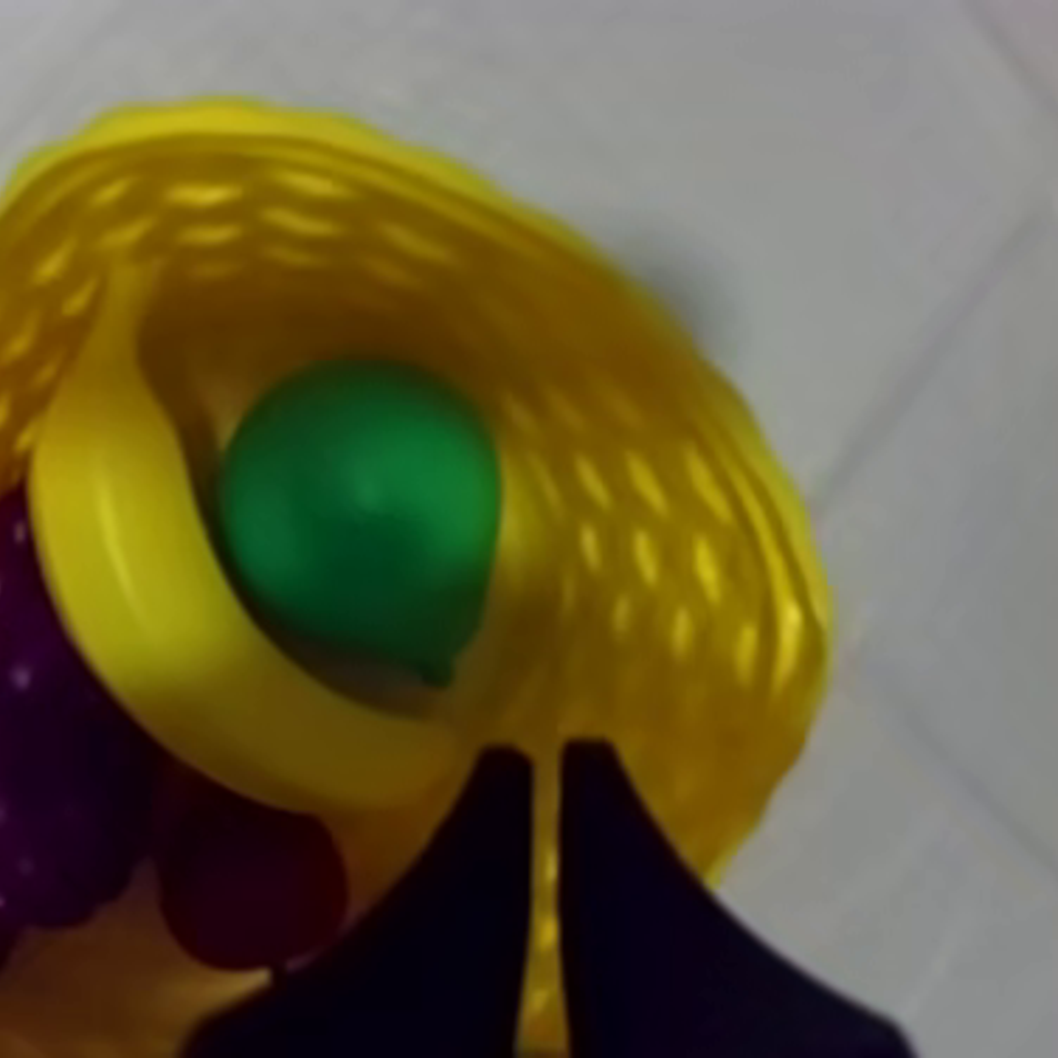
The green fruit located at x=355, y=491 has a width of 6 cm.
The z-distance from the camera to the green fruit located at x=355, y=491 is 21 cm.
